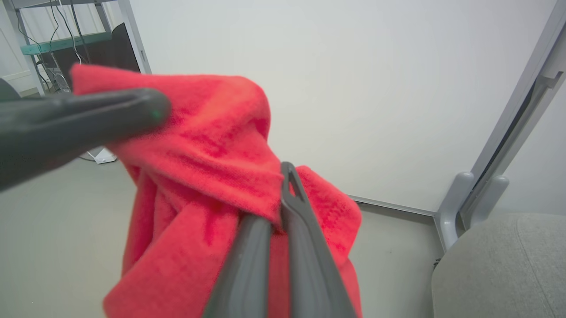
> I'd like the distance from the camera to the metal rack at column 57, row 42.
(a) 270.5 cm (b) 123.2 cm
b
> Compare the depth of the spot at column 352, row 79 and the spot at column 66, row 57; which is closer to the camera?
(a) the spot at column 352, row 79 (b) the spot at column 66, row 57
a
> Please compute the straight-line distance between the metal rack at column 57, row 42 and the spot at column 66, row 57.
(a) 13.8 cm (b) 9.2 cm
b
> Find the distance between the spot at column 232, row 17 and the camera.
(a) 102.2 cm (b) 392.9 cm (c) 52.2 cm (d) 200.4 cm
c
